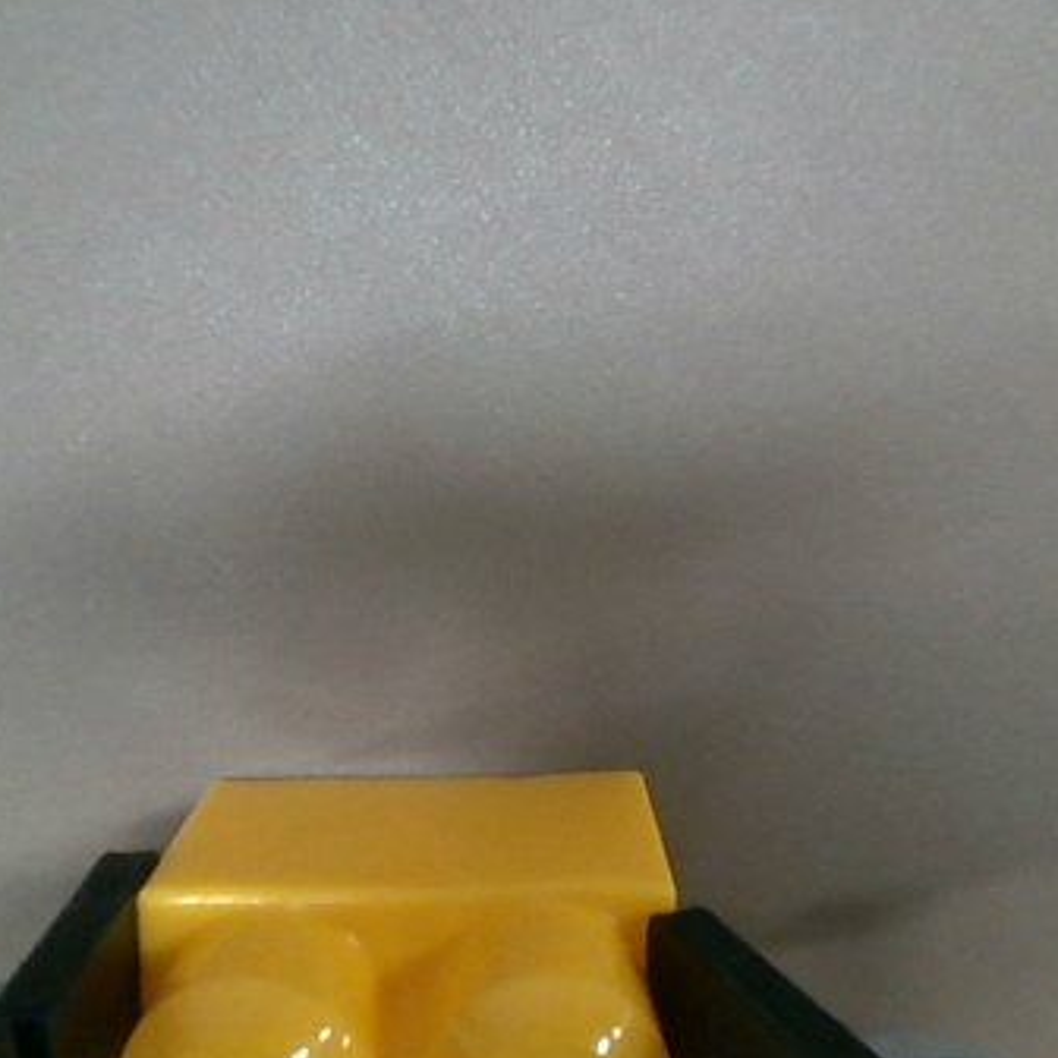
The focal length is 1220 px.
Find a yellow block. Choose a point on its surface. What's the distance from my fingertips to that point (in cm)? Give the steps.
Where the fingertips would meet: at (418, 912), depth ~ 16.4 cm
Yellow block: at (382, 958), depth ~ 13.6 cm
Forward = object depth - fingertip depth = 13.6 - 16.4 = -2.8 cm
Right of the fingertips ~ -0.2 cm
Down from the fingertips ~ -0.6 cm
Straight-line distance = sqrt(forward**2 + right**2 + down**2) = sqrt((-2.8)**2 + (-0.2)**2 + (-0.6)**2) = 2.9 cm
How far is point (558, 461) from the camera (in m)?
0.170
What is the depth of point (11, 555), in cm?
17.1
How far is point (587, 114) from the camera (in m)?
0.166
